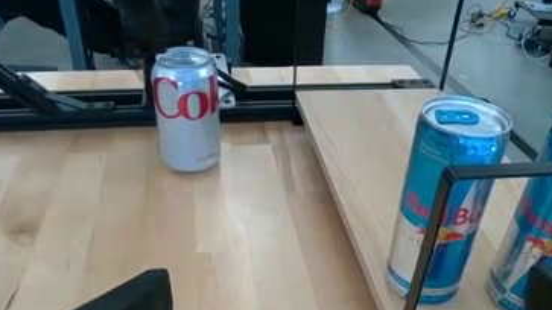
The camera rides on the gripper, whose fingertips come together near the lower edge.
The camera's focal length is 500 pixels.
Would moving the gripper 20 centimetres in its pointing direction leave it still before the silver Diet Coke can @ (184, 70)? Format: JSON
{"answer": true}
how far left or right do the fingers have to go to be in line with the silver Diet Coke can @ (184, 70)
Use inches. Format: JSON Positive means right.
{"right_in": -4.8}
